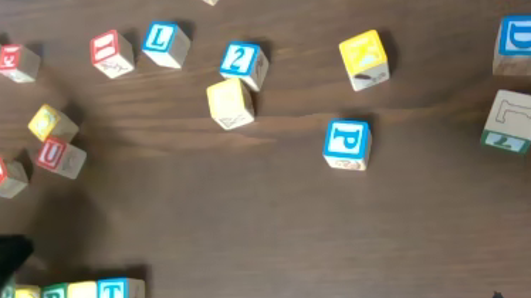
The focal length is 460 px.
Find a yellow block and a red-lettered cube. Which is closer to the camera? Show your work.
Yellow block: pixel (361, 50), depth ≈ 35.3 cm
Red-lettered cube: pixel (4, 179), depth ≈ 45.9 cm
Compare the depths: 35.3 < 45.9
Closer to the camera: yellow block
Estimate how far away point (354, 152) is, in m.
0.338
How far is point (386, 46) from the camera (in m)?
0.380
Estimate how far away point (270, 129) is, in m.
0.401
